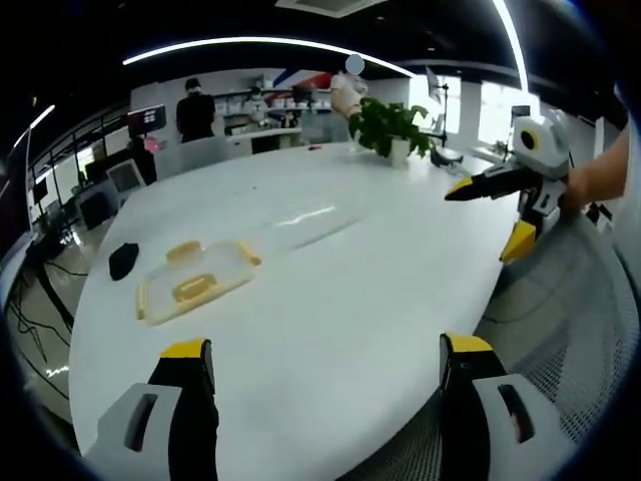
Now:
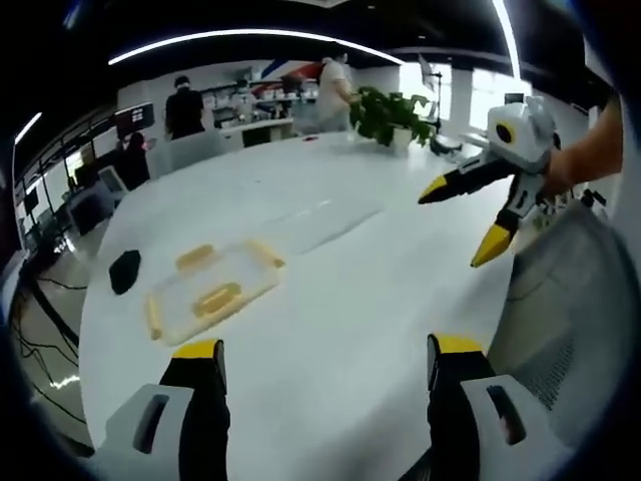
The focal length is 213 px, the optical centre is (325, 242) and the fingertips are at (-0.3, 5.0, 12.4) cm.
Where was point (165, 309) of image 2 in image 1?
[151, 294]
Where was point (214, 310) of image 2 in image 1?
[192, 296]
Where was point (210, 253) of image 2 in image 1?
[197, 248]
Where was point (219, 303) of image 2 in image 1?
[197, 290]
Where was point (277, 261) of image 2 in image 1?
[255, 258]
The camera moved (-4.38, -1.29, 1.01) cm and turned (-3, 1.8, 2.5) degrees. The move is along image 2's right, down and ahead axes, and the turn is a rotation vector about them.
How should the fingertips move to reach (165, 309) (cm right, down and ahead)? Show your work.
Match in image 1: (151, 294)
Lens distortion: too large to triangulate
Depth by eye ≈ 21.5 cm
Right of the camera ≈ -21.3 cm
Down from the camera ≈ 8.9 cm
Offset = (right, down, depth) − fingertips = (-21.3, 8.9, 21.5) − (-0.3, 5.0, 12.4) = (-21.0, 3.9, 9.1) cm
Would the fingertips close on that exact spot? no
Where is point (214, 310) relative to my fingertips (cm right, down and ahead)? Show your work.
Match in image 1: (192, 296)
Lens distortion: too large to triangulate
Depth by eye ≈ 20.0 cm
Right of the camera ≈ -12.0 cm
Down from the camera ≈ 7.3 cm
Offset = (right, down, depth) − fingertips = (-12.0, 7.3, 20.0) − (-0.3, 5.0, 12.4) = (-11.7, 2.3, 7.6) cm
Would the fingertips close on that exact spot? no
